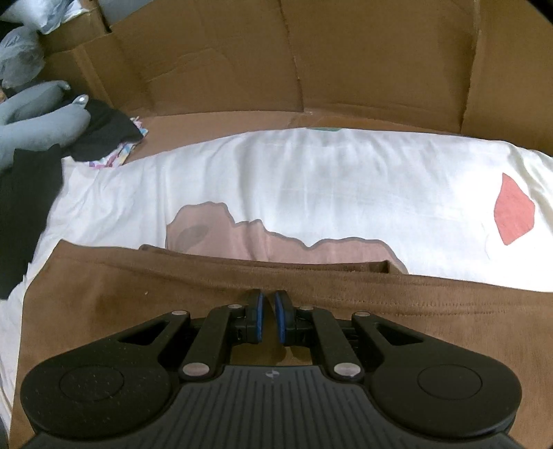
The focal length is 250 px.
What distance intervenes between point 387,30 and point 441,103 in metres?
0.096

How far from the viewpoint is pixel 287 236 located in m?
0.190

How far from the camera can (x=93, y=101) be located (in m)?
0.377

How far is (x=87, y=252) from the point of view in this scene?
0.206 meters

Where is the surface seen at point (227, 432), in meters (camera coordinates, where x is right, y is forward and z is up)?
(-0.008, 0.037, -0.037)

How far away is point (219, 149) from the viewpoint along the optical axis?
0.266 meters

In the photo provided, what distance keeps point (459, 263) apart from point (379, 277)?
8.1 centimetres

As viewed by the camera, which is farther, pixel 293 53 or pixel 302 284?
pixel 293 53

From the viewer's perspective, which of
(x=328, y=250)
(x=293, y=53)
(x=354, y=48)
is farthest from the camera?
(x=293, y=53)

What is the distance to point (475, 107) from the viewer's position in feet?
0.597

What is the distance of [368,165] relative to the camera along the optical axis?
21.9cm

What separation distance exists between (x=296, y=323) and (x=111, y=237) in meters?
0.231

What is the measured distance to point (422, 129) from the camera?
0.243 meters

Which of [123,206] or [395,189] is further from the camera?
[123,206]

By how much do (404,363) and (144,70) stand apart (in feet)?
1.551

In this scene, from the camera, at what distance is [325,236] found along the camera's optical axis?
18.5 cm

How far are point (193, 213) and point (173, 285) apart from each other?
7.2 centimetres

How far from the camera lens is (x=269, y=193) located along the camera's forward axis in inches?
8.56

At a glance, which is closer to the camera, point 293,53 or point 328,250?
point 328,250

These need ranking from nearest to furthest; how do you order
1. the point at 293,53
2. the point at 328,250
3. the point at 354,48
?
the point at 328,250, the point at 354,48, the point at 293,53

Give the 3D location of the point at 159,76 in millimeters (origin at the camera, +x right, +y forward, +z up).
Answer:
(-184, 328, 254)

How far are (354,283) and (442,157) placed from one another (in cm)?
17.9

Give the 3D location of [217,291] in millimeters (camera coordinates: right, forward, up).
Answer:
(-34, 154, -35)
